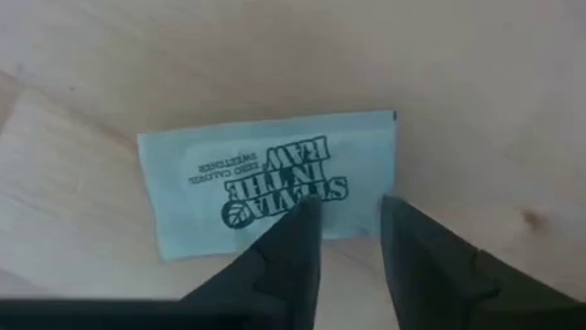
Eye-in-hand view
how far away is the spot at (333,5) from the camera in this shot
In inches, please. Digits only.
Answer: 4
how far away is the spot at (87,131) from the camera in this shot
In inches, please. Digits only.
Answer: 4
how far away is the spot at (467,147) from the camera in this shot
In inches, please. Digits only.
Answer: 4
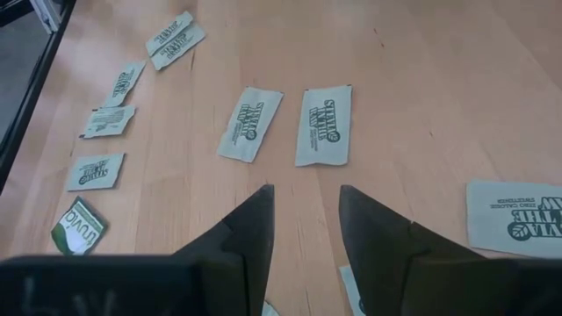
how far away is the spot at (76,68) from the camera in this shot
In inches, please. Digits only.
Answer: 14
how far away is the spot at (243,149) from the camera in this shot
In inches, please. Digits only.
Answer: 8
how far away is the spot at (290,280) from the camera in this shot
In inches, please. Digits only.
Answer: 6
